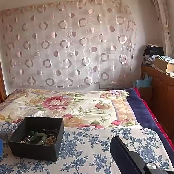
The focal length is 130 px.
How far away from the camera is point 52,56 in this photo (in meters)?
2.104

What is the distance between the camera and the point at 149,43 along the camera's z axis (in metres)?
2.081

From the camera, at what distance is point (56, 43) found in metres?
2.043

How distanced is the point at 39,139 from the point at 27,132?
0.196 ft

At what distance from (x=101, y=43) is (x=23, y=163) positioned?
205.5cm

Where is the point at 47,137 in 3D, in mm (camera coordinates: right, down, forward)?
(-113, 148, 359)

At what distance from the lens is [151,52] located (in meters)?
1.905

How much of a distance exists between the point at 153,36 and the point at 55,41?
1.711 meters

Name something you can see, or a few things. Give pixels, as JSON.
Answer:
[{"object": "bangle", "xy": [38, 137]}]

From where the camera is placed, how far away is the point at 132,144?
0.350 metres

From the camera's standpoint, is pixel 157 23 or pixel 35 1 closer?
pixel 35 1

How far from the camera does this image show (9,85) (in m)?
2.200

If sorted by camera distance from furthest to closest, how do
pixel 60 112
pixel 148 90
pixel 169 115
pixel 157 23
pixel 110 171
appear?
pixel 157 23 → pixel 148 90 → pixel 169 115 → pixel 60 112 → pixel 110 171

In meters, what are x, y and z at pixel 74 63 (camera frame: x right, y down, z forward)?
(-0.193, -0.379, 2.162)

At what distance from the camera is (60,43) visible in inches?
80.66

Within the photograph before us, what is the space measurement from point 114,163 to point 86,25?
2.060m

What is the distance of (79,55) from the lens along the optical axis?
6.961ft

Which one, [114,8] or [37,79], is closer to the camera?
[114,8]
